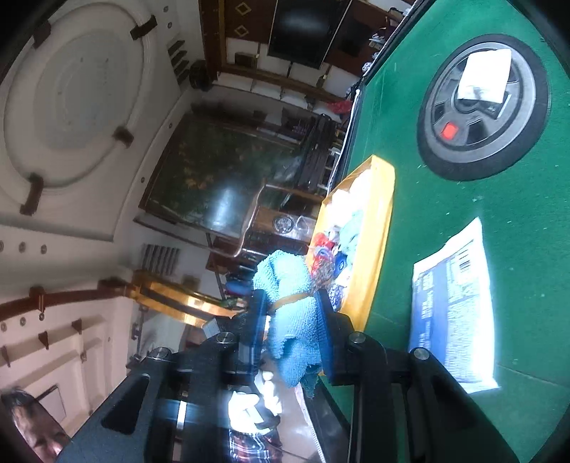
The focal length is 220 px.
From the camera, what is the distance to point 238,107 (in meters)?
3.101

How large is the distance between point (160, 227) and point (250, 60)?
9.152ft

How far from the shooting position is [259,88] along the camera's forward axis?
8.697 feet

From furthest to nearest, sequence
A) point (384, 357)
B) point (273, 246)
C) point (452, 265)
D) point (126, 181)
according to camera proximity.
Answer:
1. point (126, 181)
2. point (273, 246)
3. point (452, 265)
4. point (384, 357)

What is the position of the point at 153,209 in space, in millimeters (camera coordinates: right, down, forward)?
(-1991, -465, 2824)

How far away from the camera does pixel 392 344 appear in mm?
165

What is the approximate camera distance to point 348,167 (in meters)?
0.463

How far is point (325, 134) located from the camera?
182.4 cm

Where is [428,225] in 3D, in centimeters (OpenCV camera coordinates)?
(13.2, -1.3, 17.3)

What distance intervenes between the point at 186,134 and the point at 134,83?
140.4 centimetres

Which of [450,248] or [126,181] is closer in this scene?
[450,248]

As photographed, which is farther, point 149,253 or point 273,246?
point 149,253

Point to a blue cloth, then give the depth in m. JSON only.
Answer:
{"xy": [290, 313], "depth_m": 0.106}

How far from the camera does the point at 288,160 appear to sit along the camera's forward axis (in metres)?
1.970

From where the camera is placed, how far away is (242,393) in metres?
0.251

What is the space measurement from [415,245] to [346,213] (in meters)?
0.104

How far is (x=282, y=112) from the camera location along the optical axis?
3.071 m

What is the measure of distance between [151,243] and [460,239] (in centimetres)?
381.6
